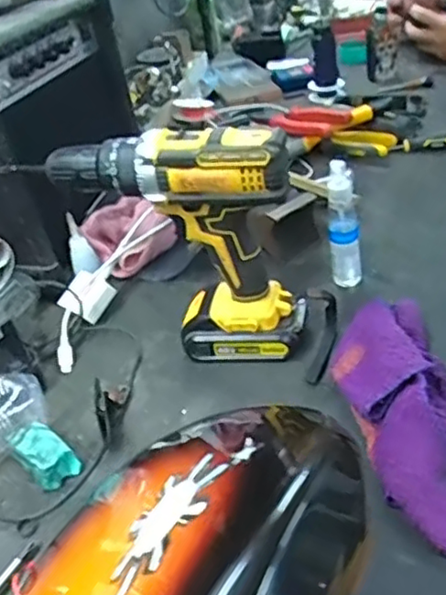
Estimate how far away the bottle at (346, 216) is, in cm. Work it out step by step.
Edges: (339, 159), (347, 288)
Actual size ≈ 12.9 cm
Apparent size = √((347 - 339)² + (288 - 159)²) = 129 px
Focal length ≈ 640 px
Distance = focal length × actual size / apparent size = 640 × 12.9 / 129 = 64.0 cm
